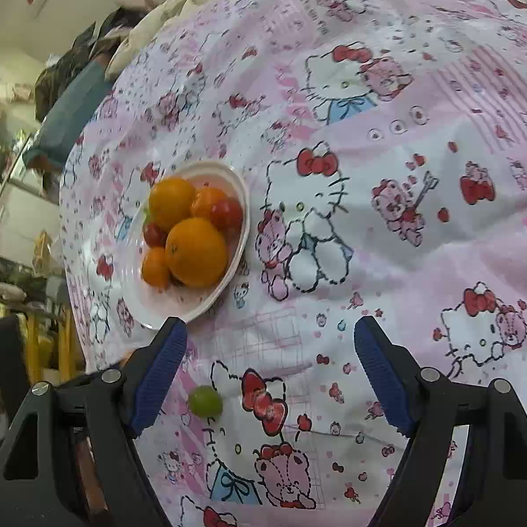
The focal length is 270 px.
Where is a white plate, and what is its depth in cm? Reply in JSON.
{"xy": [152, 306], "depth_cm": 28.5}
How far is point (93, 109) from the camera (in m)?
0.532
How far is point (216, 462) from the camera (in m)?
0.186
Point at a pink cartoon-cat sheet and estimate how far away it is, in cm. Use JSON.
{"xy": [425, 125], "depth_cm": 18.0}
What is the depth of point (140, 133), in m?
0.406
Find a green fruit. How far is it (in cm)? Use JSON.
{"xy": [203, 400], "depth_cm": 20.7}
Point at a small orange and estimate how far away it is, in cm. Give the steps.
Pixel: (196, 249)
Edge pixels: (196, 217), (196, 287)
Span in the image = 287 - 217 = 70 px
Physical span ~ 6.4 cm
Depth = focal length * physical span / span in the image = 270 * 6.4 / 70 = 24.7 cm
